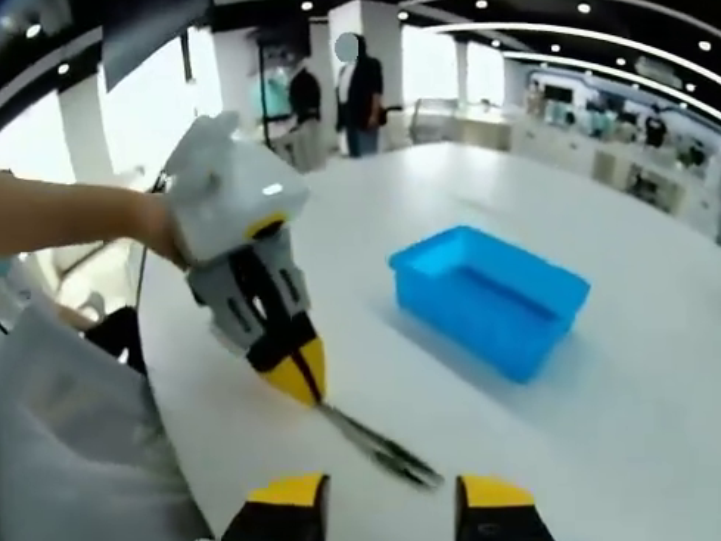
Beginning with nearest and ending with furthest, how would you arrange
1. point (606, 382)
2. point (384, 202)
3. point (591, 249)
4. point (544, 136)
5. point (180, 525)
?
1. point (180, 525)
2. point (606, 382)
3. point (591, 249)
4. point (384, 202)
5. point (544, 136)

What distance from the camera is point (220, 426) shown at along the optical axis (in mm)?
223

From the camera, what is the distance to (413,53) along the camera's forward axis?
3487 millimetres

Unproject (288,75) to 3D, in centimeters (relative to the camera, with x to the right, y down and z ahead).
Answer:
(-48.4, -128.0, 172.4)

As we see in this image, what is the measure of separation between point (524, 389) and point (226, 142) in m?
0.28

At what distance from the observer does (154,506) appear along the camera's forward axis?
0.16m

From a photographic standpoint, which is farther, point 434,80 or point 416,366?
point 434,80

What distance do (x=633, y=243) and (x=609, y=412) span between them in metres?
0.43

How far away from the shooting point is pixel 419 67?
3607mm

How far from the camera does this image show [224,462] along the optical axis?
0.20 metres

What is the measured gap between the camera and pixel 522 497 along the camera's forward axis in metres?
0.07

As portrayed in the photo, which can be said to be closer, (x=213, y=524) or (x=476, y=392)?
(x=213, y=524)

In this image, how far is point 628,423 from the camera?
170 millimetres

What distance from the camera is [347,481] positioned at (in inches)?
7.03

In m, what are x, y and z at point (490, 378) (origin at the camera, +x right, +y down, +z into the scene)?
(0.110, 0.090, 0.239)

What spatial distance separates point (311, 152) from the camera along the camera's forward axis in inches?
92.41

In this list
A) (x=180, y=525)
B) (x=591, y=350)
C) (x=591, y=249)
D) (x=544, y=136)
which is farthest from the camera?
(x=544, y=136)

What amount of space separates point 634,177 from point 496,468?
393.8cm

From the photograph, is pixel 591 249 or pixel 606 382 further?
pixel 591 249

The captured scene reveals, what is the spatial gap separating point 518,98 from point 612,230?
489.4 cm

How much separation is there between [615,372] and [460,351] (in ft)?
0.54

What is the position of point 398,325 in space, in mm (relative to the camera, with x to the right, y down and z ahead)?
(38, 54, 307)

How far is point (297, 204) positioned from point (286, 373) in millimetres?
120
